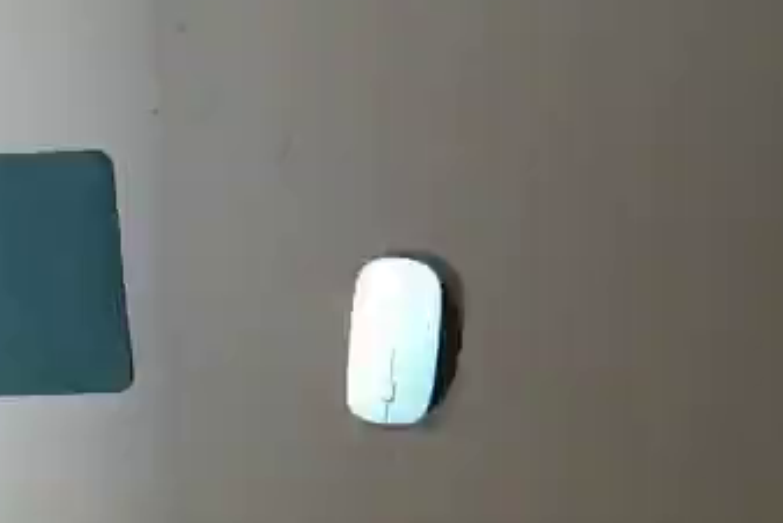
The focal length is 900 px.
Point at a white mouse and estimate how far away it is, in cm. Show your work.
Location: (400, 291)
Endpoints: (386, 425), (402, 258)
Apparent size = sqrt((402 - 386)^2 + (425 - 258)^2) = 168 px
Physical size ≈ 11.1 cm
Distance = focal length * physical size / apparent size = 900 * 11.1 / 168 = 59.5 cm
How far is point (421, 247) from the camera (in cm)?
59.2
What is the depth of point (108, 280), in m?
0.597
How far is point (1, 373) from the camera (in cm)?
60.9
